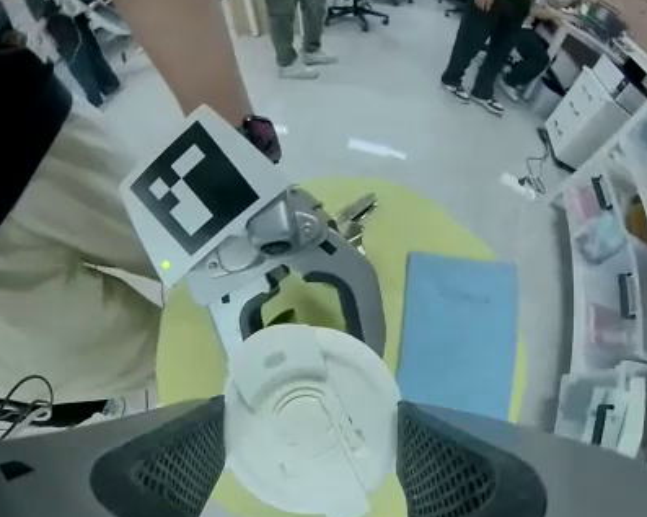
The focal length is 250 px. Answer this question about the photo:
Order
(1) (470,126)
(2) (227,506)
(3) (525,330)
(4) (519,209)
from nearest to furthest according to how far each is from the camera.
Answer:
(2) (227,506), (3) (525,330), (4) (519,209), (1) (470,126)

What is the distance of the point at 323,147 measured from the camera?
130.8 cm

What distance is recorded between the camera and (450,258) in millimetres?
304

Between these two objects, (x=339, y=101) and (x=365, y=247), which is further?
(x=339, y=101)

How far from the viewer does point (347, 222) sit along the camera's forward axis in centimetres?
31.8

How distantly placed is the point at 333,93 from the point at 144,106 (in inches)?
57.58

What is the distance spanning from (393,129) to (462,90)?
0.726m

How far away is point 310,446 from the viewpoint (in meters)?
0.082

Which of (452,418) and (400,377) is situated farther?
(400,377)

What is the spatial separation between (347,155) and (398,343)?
119.1cm

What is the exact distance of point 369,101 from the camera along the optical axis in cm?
144.0

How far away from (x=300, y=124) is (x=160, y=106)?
1141 millimetres

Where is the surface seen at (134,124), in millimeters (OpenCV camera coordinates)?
(-1392, -1040, 1460)

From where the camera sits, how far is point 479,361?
0.256m

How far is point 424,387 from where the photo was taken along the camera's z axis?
0.846 feet

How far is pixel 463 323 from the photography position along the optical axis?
0.902 feet

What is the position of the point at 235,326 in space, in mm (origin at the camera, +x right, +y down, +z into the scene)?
(-62, 48, 162)
